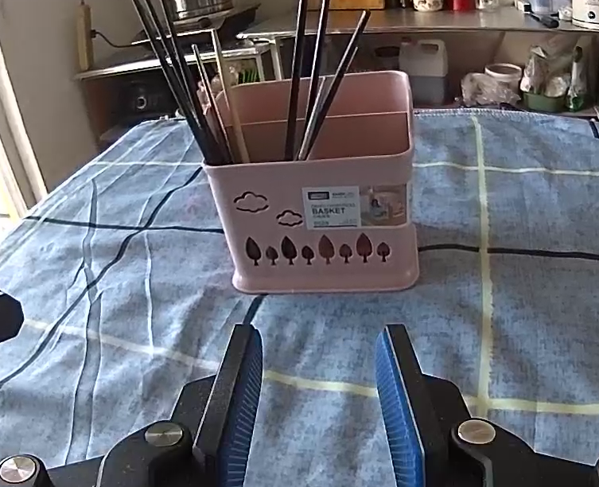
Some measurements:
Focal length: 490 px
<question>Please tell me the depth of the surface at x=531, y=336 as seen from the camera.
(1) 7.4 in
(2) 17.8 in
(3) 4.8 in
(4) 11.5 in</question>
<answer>4</answer>
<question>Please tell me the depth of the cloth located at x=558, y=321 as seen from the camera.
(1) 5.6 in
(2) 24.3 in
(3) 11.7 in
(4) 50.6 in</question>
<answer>3</answer>
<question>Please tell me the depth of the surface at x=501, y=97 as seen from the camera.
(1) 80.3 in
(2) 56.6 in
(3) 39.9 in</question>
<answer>2</answer>
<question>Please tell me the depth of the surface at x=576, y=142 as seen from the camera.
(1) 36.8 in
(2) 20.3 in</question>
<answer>2</answer>
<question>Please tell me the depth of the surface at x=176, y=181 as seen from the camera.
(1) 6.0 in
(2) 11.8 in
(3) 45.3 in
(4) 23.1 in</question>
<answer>4</answer>
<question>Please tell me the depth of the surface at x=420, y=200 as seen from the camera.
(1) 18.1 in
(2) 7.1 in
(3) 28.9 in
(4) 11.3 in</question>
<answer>1</answer>
